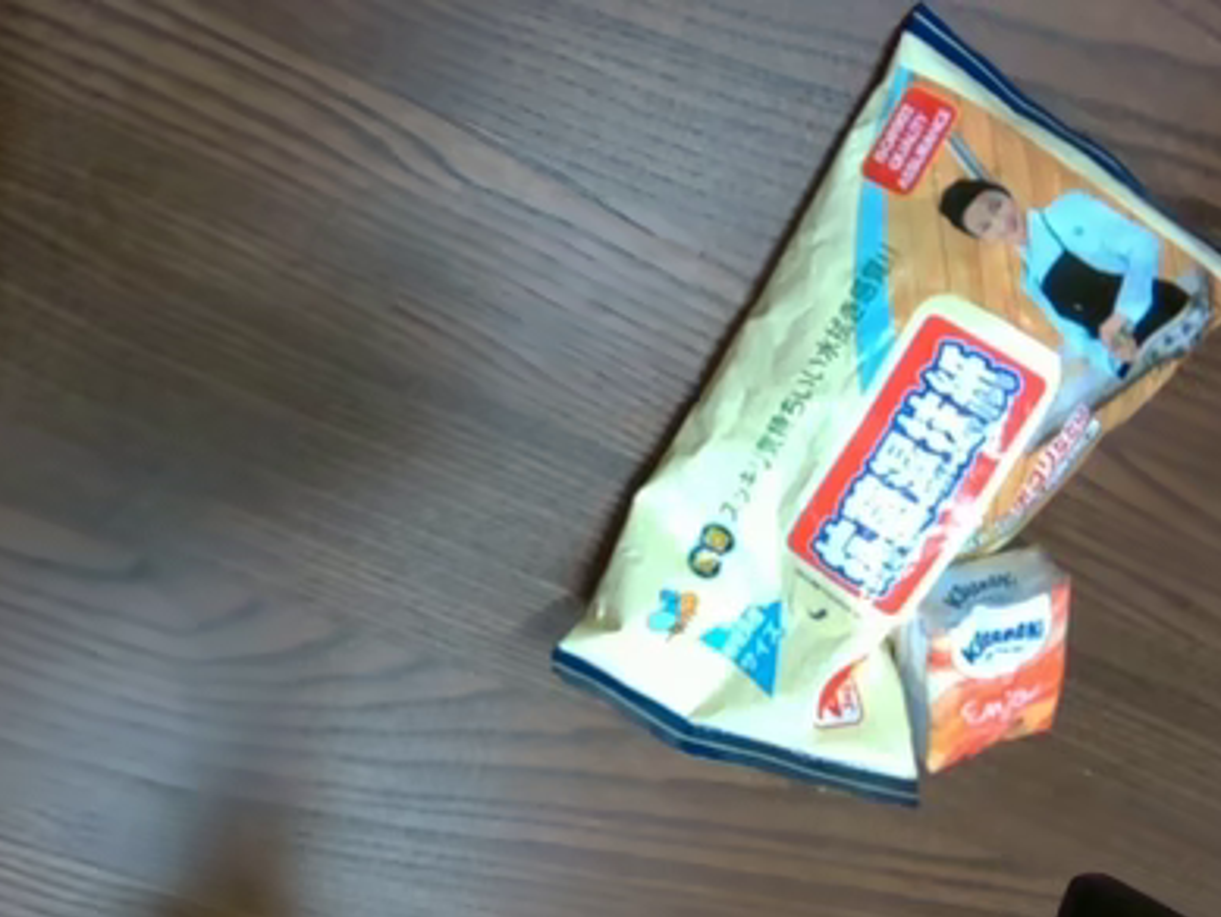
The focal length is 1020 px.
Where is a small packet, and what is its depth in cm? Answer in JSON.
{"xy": [984, 639], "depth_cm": 34.3}
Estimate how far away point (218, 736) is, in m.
0.359
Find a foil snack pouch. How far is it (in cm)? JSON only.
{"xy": [990, 299], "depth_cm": 32.1}
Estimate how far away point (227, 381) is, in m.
0.320
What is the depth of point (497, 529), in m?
0.346
